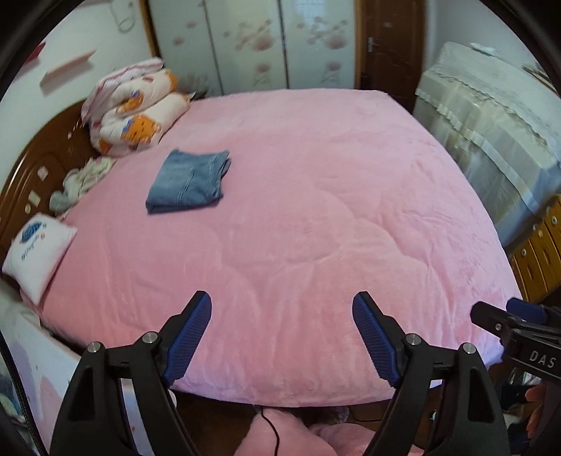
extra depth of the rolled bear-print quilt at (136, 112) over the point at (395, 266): 606 mm.
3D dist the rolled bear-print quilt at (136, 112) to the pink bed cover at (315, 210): 1304 mm.
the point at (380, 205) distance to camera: 426 mm.
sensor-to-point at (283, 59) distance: 1599 mm.
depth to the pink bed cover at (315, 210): 431 mm.
